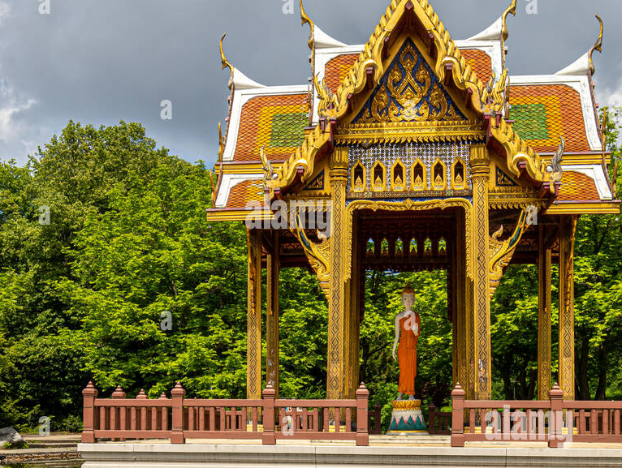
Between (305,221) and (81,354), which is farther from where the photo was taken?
(81,354)

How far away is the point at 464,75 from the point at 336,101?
2.20 m

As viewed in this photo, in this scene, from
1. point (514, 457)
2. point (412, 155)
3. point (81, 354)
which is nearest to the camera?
point (514, 457)

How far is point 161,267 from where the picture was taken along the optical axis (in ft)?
88.7

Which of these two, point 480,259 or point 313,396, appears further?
point 313,396

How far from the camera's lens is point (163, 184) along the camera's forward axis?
108ft

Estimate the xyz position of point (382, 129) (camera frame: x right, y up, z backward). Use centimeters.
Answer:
(126, 183, -1408)

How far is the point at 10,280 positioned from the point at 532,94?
2199cm

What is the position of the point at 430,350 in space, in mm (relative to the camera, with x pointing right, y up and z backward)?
(4091, -4000, -27315)

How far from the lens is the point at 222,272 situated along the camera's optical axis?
86.7ft

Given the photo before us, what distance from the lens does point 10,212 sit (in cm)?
4094

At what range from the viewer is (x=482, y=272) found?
539 inches

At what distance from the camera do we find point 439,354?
26.4 meters

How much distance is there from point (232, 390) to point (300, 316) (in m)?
3.00

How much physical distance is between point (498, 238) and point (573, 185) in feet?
5.75

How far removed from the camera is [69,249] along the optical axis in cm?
3388

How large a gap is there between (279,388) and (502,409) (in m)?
10.8

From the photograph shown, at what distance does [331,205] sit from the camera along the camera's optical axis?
46.0 feet

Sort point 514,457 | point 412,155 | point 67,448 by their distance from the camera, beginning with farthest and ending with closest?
point 67,448 → point 412,155 → point 514,457

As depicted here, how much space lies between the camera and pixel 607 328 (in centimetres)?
2296

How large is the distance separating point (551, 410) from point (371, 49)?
665 centimetres

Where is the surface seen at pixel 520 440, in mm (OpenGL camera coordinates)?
(3231, -3190, -12308)

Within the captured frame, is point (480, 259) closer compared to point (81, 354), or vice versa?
point (480, 259)
